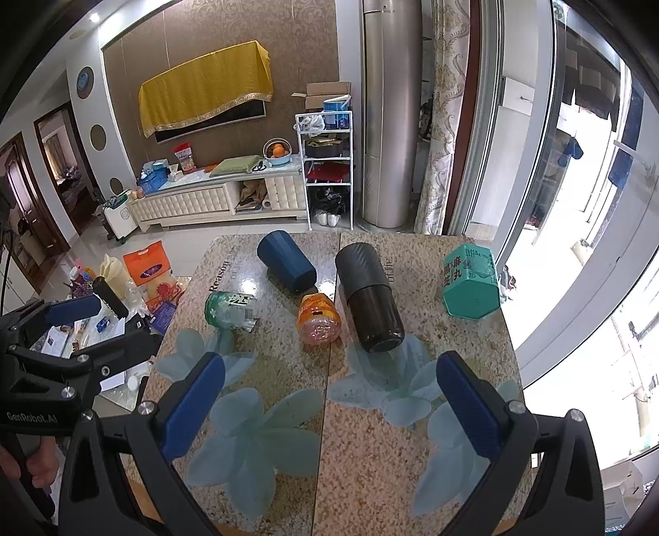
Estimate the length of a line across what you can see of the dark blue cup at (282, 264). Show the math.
Physical size: about 6.6 cm
Edge pixels: (272, 273), (301, 251)
Size in pixels = sqrt((301 - 272)^2 + (273 - 251)^2) = 36 px
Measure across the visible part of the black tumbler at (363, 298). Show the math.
Physical size: about 6.8 cm
Edge pixels: (347, 304), (390, 290)
Size in pixels = sqrt((390 - 347)^2 + (304 - 290)^2) = 45 px
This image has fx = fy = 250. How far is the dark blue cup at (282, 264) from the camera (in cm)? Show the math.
Distance = focal length * physical size / size in pixels = 250 * 6.6 / 36 = 45.8 cm
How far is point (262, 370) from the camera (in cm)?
36.7
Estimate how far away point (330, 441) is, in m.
0.291
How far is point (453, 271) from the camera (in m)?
0.384
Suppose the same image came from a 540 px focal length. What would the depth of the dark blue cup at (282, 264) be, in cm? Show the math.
Distance = focal length * physical size / size in pixels = 540 * 6.6 / 36 = 99.0 cm
